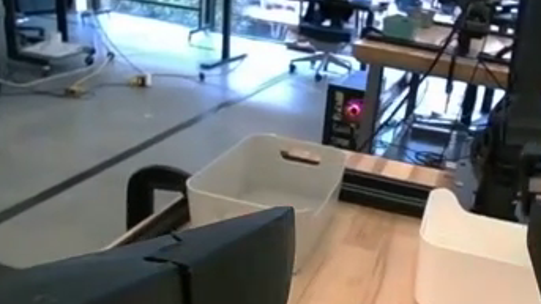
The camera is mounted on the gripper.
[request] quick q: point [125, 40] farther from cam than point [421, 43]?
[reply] Yes.
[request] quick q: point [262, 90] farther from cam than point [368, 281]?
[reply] Yes.
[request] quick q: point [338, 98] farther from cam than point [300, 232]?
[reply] Yes.
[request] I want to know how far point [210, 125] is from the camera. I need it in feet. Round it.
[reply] 12 ft.
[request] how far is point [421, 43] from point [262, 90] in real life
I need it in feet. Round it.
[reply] 8 ft.
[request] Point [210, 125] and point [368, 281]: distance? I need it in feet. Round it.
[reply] 10 ft.
